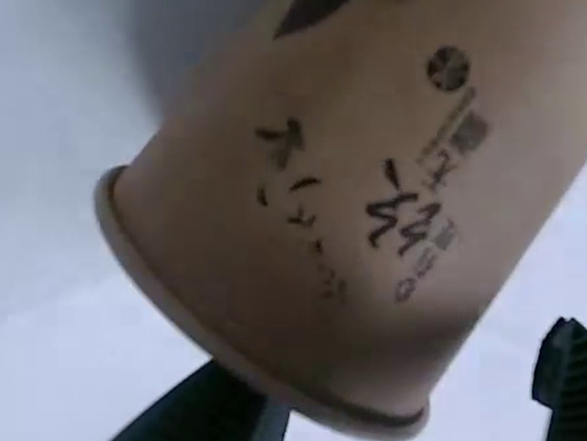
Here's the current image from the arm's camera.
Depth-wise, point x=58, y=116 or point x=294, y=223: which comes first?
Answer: Between point x=294, y=223 and point x=58, y=116, the nearer to the camera turns out to be point x=294, y=223.
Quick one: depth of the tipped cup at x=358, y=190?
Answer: The range from the camera to the tipped cup at x=358, y=190 is 90 mm.
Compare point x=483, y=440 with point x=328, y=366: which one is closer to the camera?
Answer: Looking at point x=483, y=440 and point x=328, y=366, what sits nearer the lens is point x=328, y=366.
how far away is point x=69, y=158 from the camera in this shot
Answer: In camera coordinates, point x=69, y=158 has a depth of 134 mm.
